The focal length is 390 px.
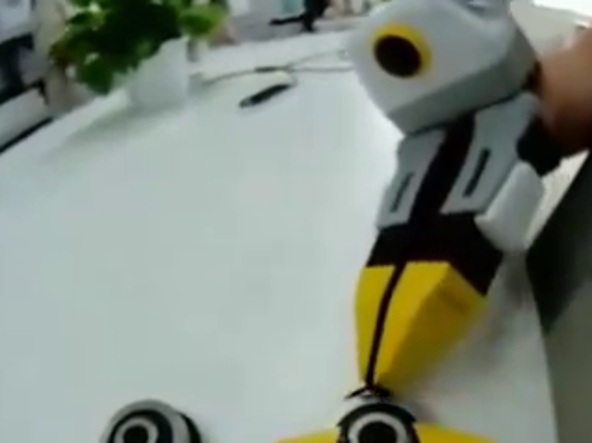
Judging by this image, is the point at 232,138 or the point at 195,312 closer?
the point at 195,312

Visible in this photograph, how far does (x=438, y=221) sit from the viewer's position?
0.474 feet

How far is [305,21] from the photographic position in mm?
1852

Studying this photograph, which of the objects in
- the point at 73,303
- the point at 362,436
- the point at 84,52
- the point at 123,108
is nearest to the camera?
the point at 362,436

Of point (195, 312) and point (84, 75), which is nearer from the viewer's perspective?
point (195, 312)

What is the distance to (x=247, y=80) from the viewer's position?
0.796m

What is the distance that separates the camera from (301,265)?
23.0 cm

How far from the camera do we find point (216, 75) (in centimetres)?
96.1

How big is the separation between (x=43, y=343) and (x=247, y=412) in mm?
156

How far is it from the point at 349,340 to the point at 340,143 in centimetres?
25.0

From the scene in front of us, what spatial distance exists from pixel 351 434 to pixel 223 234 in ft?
0.603

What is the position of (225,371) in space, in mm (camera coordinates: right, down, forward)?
(-35, 68, 173)

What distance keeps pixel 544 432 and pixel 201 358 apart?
0.516 feet

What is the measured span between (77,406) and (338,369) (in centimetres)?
13.7

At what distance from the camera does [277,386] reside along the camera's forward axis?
161 mm

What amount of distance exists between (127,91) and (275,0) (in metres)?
4.236

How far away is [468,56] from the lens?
0.143 metres

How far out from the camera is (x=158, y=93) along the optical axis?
0.719 m

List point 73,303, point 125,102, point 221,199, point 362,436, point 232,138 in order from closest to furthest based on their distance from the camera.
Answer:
point 362,436 < point 73,303 < point 221,199 < point 232,138 < point 125,102

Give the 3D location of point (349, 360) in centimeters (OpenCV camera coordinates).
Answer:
(2.3, 6.1, 16.6)

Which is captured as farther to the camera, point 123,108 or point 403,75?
point 123,108

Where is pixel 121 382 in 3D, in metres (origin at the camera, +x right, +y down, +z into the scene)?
(-0.092, 0.078, 0.176)

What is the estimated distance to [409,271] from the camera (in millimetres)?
141
